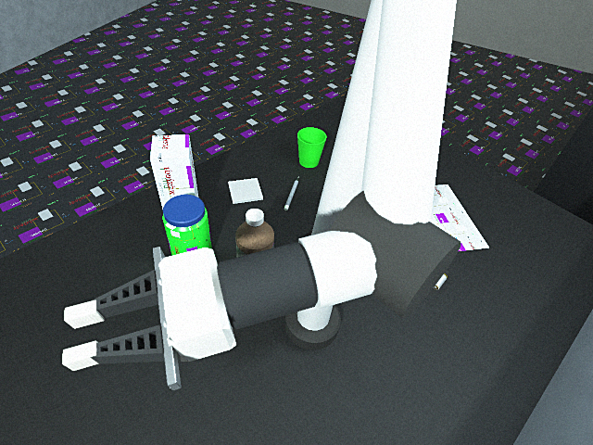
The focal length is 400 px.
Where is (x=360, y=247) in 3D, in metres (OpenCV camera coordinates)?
(0.048, 0.019, 0.296)

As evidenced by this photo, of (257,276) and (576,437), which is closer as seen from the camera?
(257,276)

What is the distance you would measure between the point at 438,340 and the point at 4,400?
2.342ft

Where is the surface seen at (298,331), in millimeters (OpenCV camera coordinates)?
(4, 185, 678)

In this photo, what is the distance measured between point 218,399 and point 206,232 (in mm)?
289

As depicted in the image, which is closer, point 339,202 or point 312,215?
point 339,202

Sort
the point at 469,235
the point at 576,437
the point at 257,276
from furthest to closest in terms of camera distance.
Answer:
the point at 469,235 → the point at 576,437 → the point at 257,276

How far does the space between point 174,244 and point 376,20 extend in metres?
0.534

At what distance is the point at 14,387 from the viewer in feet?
2.026

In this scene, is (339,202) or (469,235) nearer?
(339,202)

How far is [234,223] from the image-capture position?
879mm

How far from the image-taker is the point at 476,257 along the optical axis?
86.4 cm

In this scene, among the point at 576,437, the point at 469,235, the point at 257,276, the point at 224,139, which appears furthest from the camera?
the point at 224,139

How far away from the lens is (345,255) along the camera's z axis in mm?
294

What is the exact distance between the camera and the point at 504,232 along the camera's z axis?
92.1cm

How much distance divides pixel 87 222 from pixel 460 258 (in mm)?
804

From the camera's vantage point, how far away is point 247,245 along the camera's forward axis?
688mm

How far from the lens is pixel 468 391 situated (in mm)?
664

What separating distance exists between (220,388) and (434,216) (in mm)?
607

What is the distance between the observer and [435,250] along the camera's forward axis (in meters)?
0.283

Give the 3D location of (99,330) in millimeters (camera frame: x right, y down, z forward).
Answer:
(-341, 187, 690)

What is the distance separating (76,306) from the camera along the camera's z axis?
0.292m

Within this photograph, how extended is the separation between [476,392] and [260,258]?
1.822 feet
